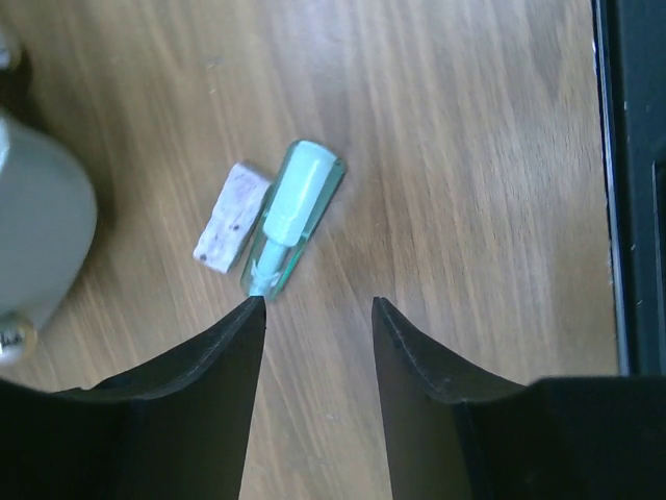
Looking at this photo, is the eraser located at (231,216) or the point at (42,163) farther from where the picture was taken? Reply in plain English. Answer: Looking at the eraser located at (231,216) and the point at (42,163), the one further back is the eraser located at (231,216).
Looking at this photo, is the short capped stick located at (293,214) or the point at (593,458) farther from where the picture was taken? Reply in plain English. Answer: Looking at the short capped stick located at (293,214) and the point at (593,458), the one further back is the short capped stick located at (293,214).
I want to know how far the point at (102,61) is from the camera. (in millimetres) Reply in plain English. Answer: Measured from the camera, the point at (102,61) is 205 millimetres away.
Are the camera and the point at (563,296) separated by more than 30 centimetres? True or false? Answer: false
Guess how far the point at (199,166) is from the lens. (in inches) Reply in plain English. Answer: The estimated depth of the point at (199,166) from the camera is 8.2 inches.
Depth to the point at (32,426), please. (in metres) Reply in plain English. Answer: The point at (32,426) appears at a camera distance of 0.040 metres.
